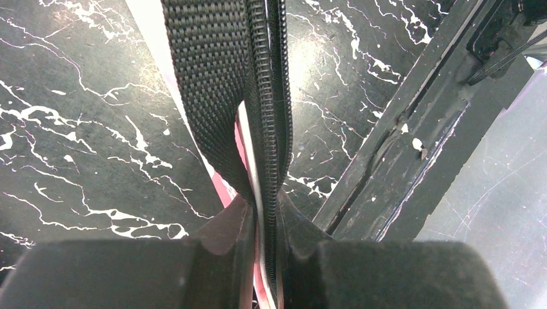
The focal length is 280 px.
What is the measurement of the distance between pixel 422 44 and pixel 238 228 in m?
0.34

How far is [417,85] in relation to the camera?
1.114ft

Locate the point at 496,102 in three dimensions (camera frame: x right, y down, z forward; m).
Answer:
(0.311, -0.075, 0.376)

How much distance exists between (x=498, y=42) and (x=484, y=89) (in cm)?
5.9

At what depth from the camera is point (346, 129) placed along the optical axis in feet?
1.07

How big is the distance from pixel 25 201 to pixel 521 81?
603 mm

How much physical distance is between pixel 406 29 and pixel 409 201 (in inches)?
8.54

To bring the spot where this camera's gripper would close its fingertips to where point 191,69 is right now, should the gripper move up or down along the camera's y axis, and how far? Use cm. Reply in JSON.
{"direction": "up", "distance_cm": 4.1}

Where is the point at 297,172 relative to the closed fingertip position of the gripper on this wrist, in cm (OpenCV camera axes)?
(3.6, -0.1, 17.1)

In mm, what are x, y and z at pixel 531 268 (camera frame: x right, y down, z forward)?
(456, 192, 479)

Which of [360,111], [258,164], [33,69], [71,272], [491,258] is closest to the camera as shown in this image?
[71,272]

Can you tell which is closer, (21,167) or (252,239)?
(252,239)

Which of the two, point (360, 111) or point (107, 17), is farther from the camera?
point (360, 111)

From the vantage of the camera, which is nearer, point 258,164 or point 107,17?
point 258,164

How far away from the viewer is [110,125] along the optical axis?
26.0 centimetres

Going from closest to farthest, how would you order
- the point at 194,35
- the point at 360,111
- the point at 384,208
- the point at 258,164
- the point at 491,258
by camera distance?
the point at 194,35 → the point at 258,164 → the point at 360,111 → the point at 384,208 → the point at 491,258

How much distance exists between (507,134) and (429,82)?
16.2 centimetres

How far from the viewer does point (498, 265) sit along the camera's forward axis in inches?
17.86

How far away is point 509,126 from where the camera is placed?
1.288 feet

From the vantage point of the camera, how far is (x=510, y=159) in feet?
1.34

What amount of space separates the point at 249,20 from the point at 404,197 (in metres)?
0.36

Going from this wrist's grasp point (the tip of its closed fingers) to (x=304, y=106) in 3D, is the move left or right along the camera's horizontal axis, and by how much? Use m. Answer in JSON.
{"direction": "right", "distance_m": 0.041}

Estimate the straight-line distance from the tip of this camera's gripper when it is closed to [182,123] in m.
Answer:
0.16

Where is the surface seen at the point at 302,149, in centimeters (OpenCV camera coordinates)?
(3.9, -0.9, 31.7)

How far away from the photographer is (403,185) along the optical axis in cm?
36.8

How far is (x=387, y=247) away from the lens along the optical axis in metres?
0.03

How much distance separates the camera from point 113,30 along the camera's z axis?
0.24 metres
